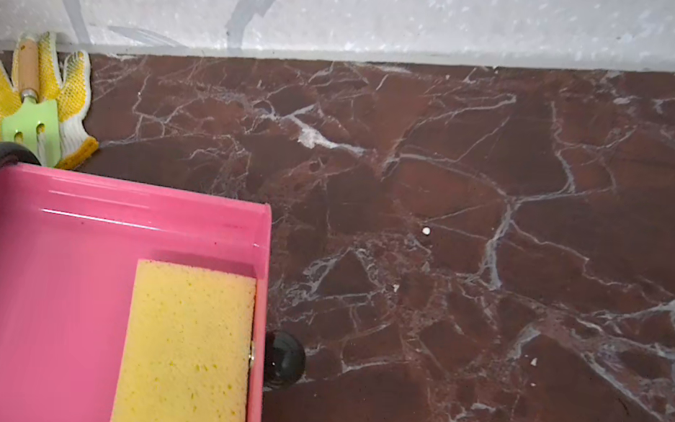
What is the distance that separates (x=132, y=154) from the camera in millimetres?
476

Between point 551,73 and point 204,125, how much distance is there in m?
0.329

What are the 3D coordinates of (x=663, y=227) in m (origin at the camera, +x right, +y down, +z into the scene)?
(0.235, 0.016, 0.439)

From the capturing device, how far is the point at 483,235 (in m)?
0.431

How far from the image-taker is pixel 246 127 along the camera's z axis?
19.50 inches

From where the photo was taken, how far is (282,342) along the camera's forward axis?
261 millimetres

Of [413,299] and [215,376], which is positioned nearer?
[215,376]

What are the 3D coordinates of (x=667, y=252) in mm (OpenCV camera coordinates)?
(233, 33, 427)

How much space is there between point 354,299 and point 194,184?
184mm

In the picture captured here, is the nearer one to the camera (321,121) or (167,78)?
(321,121)

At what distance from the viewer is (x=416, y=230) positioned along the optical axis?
432 millimetres

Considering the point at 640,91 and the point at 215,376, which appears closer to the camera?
the point at 215,376

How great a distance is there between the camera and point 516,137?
1.604ft

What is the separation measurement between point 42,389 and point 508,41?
521 mm

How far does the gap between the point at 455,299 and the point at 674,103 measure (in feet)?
0.856

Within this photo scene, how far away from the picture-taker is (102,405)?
23.2cm

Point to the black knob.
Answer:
[283, 359]

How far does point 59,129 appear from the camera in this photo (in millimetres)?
478
